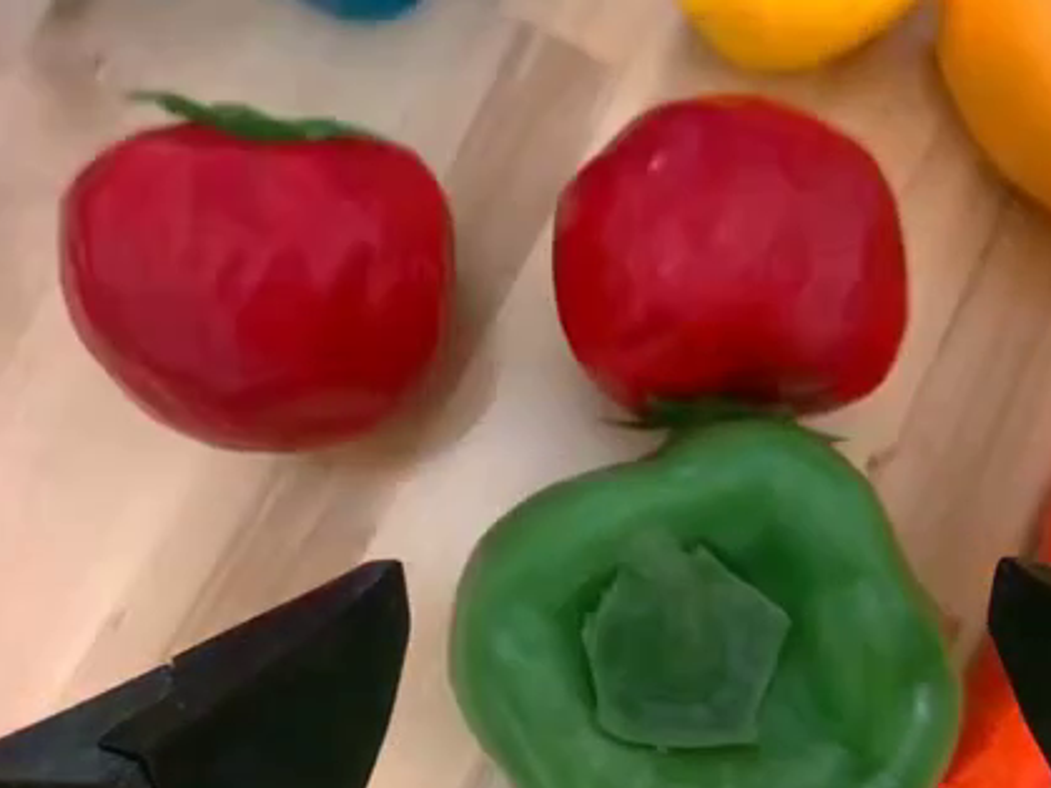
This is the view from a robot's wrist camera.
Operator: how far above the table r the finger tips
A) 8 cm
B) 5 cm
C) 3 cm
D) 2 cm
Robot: A) 8 cm
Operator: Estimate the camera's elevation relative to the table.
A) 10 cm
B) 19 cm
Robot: B) 19 cm
